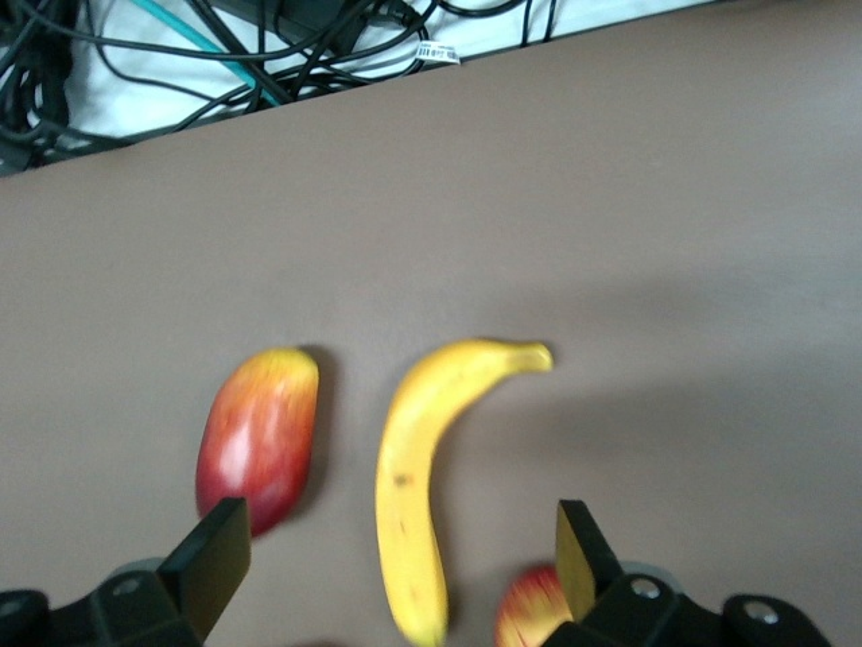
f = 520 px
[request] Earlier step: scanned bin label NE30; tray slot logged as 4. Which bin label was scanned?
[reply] NE30
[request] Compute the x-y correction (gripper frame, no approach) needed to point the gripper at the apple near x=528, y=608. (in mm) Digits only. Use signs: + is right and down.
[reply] (+59, +94)
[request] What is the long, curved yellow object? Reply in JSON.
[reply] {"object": "banana"}
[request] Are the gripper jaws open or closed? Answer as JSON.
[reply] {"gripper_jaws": "open"}
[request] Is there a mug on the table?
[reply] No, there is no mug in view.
